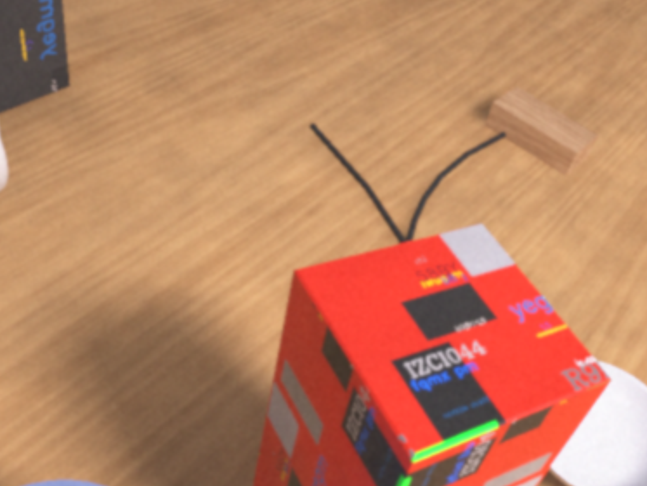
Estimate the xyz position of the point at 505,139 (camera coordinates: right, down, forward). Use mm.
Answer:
(154, -87, 654)

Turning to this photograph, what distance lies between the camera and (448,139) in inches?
25.17

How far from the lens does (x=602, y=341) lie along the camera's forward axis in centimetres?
50.2

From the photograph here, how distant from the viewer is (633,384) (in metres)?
0.448

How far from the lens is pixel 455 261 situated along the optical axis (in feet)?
0.827

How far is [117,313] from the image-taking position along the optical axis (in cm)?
45.7

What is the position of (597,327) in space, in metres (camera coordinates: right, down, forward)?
(0.185, 0.057, 0.511)

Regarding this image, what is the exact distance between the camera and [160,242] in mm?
504

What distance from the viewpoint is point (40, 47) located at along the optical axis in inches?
22.21

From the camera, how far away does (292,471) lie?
0.280 meters

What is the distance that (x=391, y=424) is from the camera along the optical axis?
0.203 meters
